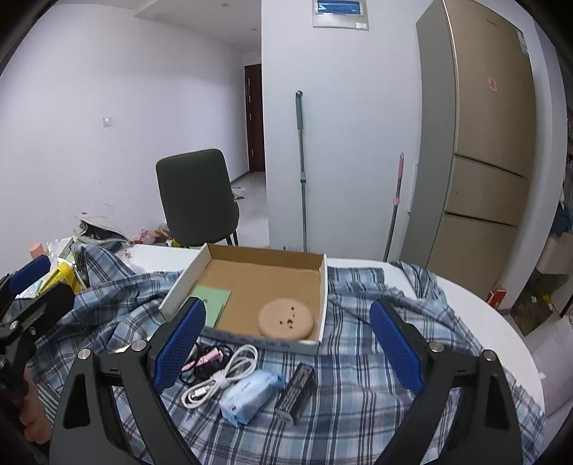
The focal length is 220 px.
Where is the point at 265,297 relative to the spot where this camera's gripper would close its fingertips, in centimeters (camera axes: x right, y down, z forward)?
(-3.4, 6.2, 23.1)

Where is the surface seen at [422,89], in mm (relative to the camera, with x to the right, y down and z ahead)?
(770, -836, 840)

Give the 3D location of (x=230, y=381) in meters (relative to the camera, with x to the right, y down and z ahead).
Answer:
(-0.066, 0.173, 0.219)

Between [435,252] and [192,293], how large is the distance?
97.9cm

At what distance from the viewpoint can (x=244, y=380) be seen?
21.4 centimetres

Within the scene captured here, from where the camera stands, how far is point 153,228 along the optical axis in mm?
1951

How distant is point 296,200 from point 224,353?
1.230 metres

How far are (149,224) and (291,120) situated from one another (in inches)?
65.63

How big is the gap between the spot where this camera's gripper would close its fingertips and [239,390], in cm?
15.8

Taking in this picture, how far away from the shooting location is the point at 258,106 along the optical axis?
3446mm

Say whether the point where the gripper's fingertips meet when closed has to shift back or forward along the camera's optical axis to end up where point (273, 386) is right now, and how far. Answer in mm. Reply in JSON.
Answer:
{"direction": "forward", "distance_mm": 72}

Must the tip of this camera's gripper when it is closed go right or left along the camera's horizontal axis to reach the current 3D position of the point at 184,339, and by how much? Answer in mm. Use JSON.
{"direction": "left", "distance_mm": 46}

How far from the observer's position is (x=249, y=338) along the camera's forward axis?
0.261 meters

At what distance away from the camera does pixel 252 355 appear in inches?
10.50

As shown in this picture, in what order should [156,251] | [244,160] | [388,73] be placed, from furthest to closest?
[244,160] → [388,73] → [156,251]

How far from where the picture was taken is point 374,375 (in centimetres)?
23.0

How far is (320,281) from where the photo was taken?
386 millimetres

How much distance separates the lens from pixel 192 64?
1.892 meters

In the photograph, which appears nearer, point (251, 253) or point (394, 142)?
point (251, 253)

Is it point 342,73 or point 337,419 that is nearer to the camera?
point 337,419

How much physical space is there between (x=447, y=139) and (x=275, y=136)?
95.3 centimetres

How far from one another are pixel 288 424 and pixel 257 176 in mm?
4082

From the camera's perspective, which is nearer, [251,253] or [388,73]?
[251,253]

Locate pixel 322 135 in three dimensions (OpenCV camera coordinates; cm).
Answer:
(21.5, -60.3, 116.7)

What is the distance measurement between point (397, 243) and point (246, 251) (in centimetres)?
128.4

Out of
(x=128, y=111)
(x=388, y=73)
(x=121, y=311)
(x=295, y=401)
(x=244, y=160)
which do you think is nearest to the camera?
(x=295, y=401)

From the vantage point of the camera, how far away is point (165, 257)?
0.482 meters
